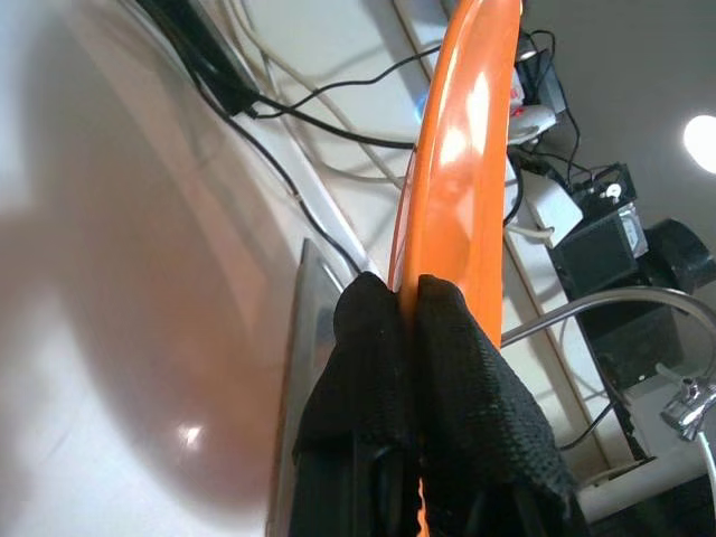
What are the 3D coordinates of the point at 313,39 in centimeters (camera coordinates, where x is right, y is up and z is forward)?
(-4.9, 24.7, 47.4)

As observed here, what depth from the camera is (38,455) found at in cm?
11.2

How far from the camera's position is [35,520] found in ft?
0.342

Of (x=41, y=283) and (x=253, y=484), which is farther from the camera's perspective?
(x=253, y=484)

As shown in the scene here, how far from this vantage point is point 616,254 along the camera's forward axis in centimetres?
71.0

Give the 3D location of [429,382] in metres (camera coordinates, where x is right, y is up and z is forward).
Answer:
(0.010, -0.017, 0.068)

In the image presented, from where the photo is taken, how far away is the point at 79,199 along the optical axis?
176 mm

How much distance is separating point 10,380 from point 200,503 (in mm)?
73

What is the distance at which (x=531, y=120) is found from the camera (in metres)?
0.532

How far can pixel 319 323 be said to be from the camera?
1.297ft

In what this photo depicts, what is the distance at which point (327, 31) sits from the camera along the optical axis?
0.474 meters

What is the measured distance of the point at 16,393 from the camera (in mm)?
115

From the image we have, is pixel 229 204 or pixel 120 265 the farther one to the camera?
pixel 229 204

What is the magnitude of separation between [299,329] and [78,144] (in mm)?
185

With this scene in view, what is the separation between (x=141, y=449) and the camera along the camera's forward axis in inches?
5.58

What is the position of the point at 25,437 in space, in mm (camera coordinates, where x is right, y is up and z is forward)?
(-83, -41, 111)

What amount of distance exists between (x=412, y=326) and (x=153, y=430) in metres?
0.111

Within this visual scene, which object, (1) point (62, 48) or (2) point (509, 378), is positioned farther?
(1) point (62, 48)

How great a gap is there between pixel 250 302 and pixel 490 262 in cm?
14.2

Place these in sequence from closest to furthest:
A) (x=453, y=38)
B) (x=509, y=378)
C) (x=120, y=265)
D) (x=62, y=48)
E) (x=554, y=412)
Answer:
(x=509, y=378) → (x=453, y=38) → (x=120, y=265) → (x=62, y=48) → (x=554, y=412)

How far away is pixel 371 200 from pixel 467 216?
38.4cm

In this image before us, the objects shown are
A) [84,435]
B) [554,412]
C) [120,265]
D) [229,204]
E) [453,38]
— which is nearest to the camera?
[453,38]

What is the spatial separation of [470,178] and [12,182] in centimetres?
16.8
